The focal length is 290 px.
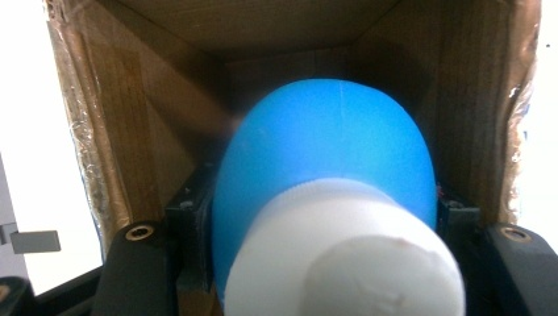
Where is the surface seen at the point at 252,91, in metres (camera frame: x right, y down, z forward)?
(-0.020, -0.050, 0.216)

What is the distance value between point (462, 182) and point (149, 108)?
9.0 centimetres

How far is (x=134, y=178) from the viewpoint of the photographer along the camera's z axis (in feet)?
0.225

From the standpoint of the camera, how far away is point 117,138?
71 millimetres

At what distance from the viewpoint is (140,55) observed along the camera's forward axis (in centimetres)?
8.4

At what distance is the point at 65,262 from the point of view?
263 millimetres

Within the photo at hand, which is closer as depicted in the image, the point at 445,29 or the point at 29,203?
the point at 445,29

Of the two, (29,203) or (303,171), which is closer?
(303,171)

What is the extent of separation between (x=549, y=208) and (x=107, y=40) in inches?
12.62

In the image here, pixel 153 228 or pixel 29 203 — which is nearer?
pixel 153 228

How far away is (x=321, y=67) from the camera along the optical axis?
8.32 inches

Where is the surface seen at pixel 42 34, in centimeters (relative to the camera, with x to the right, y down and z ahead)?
(-18.9, -9.9, 22.7)

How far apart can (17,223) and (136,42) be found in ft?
0.912

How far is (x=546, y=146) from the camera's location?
225 millimetres

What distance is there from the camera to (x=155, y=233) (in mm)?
68

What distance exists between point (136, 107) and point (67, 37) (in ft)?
0.082

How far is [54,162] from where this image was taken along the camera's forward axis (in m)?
0.246
